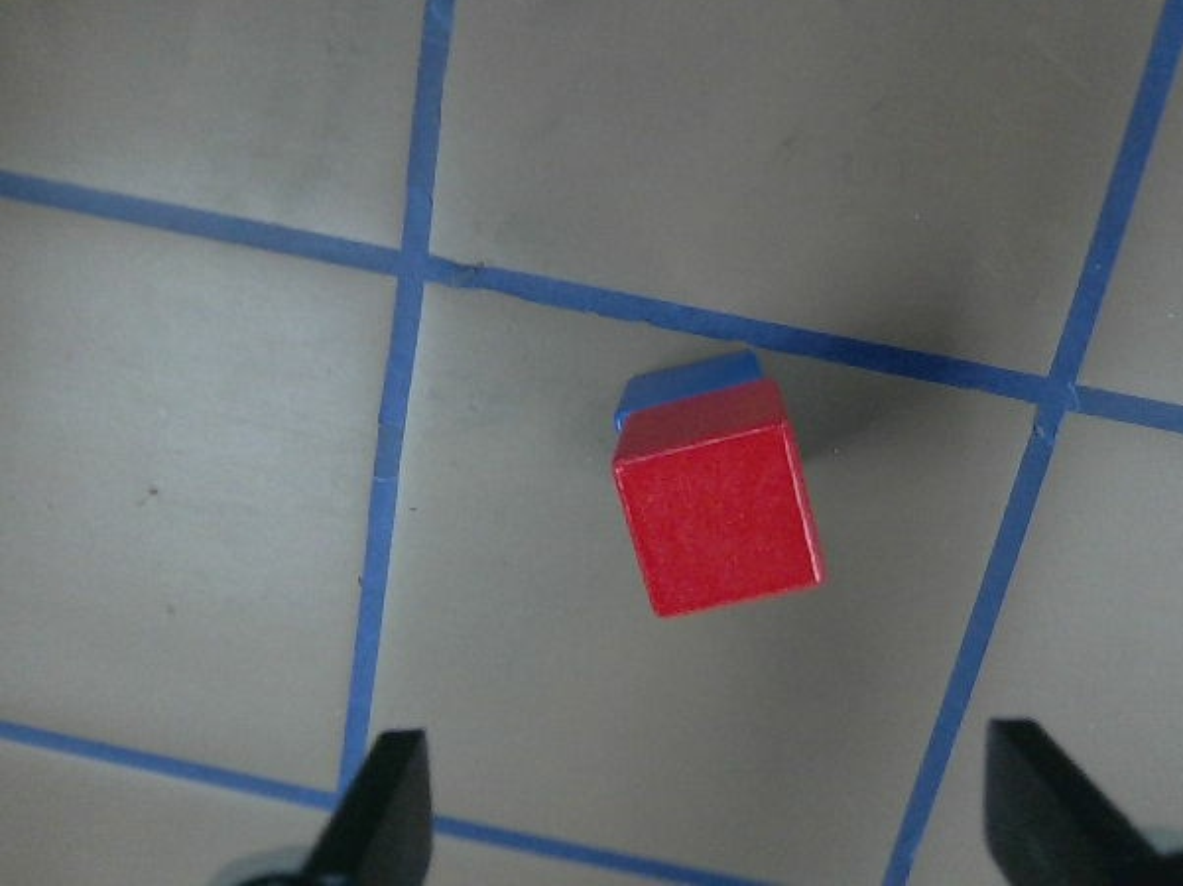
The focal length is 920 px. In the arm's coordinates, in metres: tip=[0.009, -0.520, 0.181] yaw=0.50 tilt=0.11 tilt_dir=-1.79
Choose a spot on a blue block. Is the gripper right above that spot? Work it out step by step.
Blue block: pixel (684, 382)
Going straight down, the gripper lands at: (702, 560)
Offset right in the picture ≈ -0.007 m
Offset up in the picture ≈ 0.038 m
Picture right, in the arm's axes = (cos(yaw), sin(yaw)) = (cos(0.50), sin(0.50)) = (0.878, 0.479)
Picture up, in the arm's axes = (-sin(yaw), cos(yaw)) = (-0.479, 0.878)
Move = offset right × picture right + offset up × picture up = -0.007 × (0.878, 0.479) + 0.038 × (-0.479, 0.878) = (-0.024, 0.030) m
Target = tip + move = (0.009, -0.520) + (-0.024, 0.030) = (-0.015, -0.490) m
Length of the move = √((-0.024)² + 0.030²) = 0.038 m
Lined up (within 0.02 m)? 0.038 ≥ 0.02, so no
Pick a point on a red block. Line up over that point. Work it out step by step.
Red block: pixel (705, 467)
Going straight down, the gripper lands at: (702, 560)
Offset right in the picture ≈ 0.000 m
Offset up in the picture ≈ 0.026 m
Picture right, in the arm's axes = (cos(yaw), sin(yaw)) = (cos(0.50), sin(0.50)) = (0.878, 0.479)
Picture up, in the arm's axes = (-sin(yaw), cos(yaw)) = (-0.479, 0.878)
Move = offset right × picture right + offset up × picture up = 0.000 × (0.878, 0.479) + 0.026 × (-0.479, 0.878) = (-0.012, 0.023) m
Target = tip + move = (0.009, -0.520) + (-0.012, 0.023) = (-0.003, -0.497) m
Length of the move = √((-0.012)² + 0.023²) = 0.026 m
Lined up before moving (within 0.02 m)? 0.026 ≥ 0.02, so no
